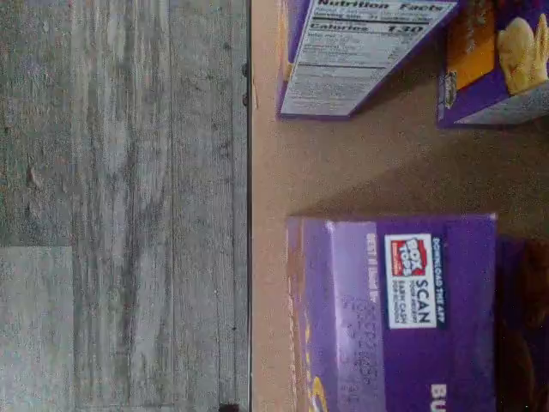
Depth-wise, the point at column 221, row 361 or the point at column 443, row 89: which comes first? Return JSON.
=> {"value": "point at column 443, row 89"}
Say the depth of the point at column 112, row 253. Use metres. No need to be exact. Return JSON.
=> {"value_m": 0.40}
For the log: distance between the point at column 281, row 122 and the point at column 87, row 326? Use metres. No need to be exact. Return JSON.
=> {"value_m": 0.22}
Tell me the distance between the camera and the point at column 87, row 326. Use metres. No need to be exact. Return JSON.
=> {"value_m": 0.40}
Tell me the distance from the viewpoint to the point at column 346, row 22. Use metres. No need to be exact. Return JSON.
=> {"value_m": 0.16}
The point at column 128, row 235 or the point at column 281, row 122: which one is farther away from the camera? Return JSON.
=> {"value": "point at column 128, row 235"}
